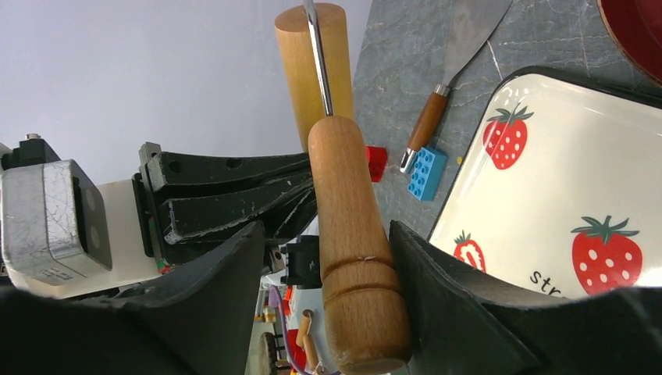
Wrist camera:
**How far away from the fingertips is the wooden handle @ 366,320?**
5.3 centimeters

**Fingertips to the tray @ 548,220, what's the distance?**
23.7 centimeters

